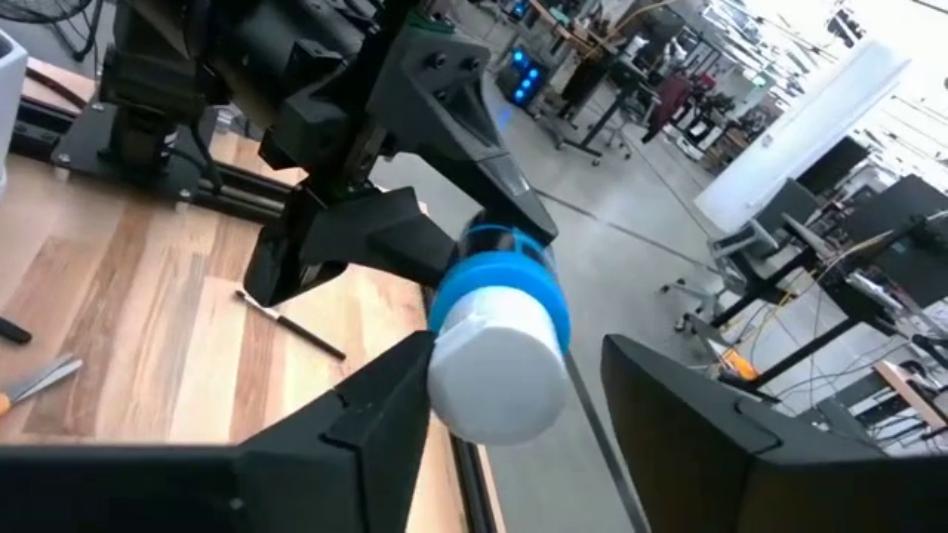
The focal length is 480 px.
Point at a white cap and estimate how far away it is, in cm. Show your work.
Position in the image: (498, 384)
Endpoints: (498, 287), (498, 443)
Size in pixels = 443 − 287 = 156 px
Actual size ≈ 3.2 cm
Distance from the camera = focal length × actual size ÷ size in pixels = 480 × 3.2 ÷ 156 = 9.8 cm
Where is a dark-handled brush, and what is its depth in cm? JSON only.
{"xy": [336, 353], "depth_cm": 52.4}
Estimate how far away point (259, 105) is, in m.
0.185
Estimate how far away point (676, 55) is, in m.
5.104
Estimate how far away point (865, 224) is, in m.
2.712
